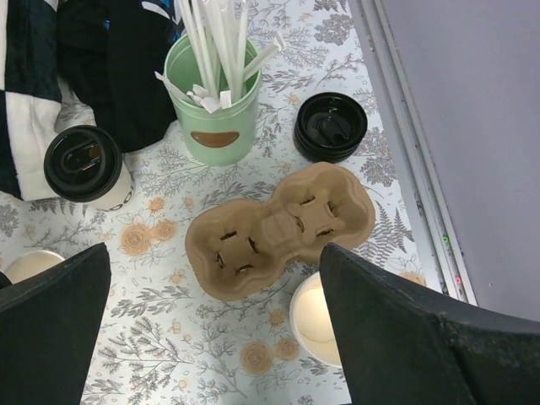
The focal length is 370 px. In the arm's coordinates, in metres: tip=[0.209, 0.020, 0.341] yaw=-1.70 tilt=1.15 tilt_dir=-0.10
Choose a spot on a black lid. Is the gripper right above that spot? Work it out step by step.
Black lid: pixel (84, 158)
Going straight down, the gripper lands at: (230, 288)
Offset right in the image ≈ -0.159 m
Offset up in the image ≈ 0.140 m
Image right, in the arm's axes = (cos(yaw), sin(yaw)) = (cos(-1.70), sin(-1.70)) = (-0.129, -0.992)
Image up, in the arm's axes = (-sin(yaw), cos(yaw)) = (0.992, -0.129)
Move = offset right · image right + offset up · image up = -0.159 · (-0.129, -0.992) + 0.140 · (0.992, -0.129) = (0.159, 0.140) m
New position = tip + move = (0.209, 0.020) + (0.159, 0.140) = (0.368, 0.160) m
Length of the move = √(0.159² + 0.140²) = 0.212 m
Lined up (within 0.02 m)? 0.212 ≥ 0.02, so no
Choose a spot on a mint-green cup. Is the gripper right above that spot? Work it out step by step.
Mint-green cup: pixel (218, 132)
Going straight down, the gripper lands at: (230, 288)
Offset right in the image ≈ -0.010 m
Offset up in the image ≈ 0.174 m
Image right, in the arm's axes = (cos(yaw), sin(yaw)) = (cos(-1.70), sin(-1.70)) = (-0.129, -0.992)
Image up, in the arm's axes = (-sin(yaw), cos(yaw)) = (0.992, -0.129)
Move = offset right · image right + offset up · image up = -0.010 · (-0.129, -0.992) + 0.174 · (0.992, -0.129) = (0.174, -0.013) m
New position = tip + move = (0.209, 0.020) + (0.174, -0.013) = (0.383, 0.007) m
Length of the move = √(0.174² + (-0.013)²) = 0.174 m
Lined up (within 0.02 m)? 0.174 ≥ 0.02, so no
